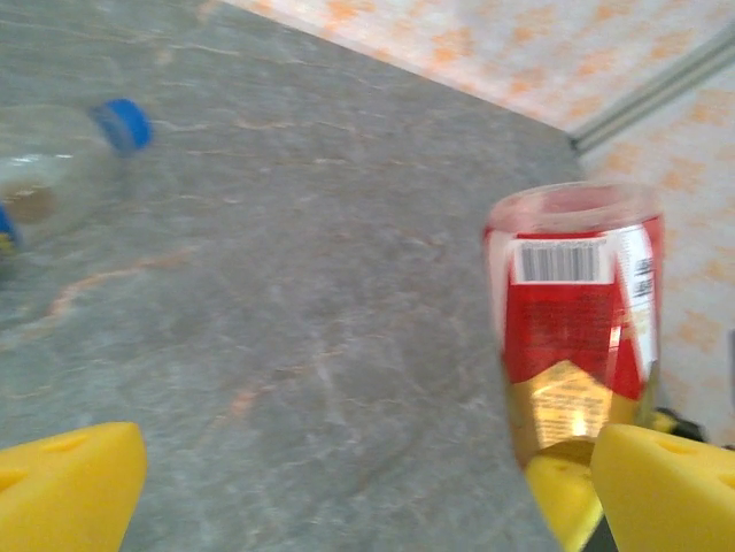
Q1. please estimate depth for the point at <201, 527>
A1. 24.0 cm

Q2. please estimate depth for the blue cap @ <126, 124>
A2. 25.3 cm

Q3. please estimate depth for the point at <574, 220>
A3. 17.8 cm

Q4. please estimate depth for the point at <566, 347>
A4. 18.4 cm

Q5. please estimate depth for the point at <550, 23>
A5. 51.5 cm

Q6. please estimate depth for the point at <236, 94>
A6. 36.1 cm

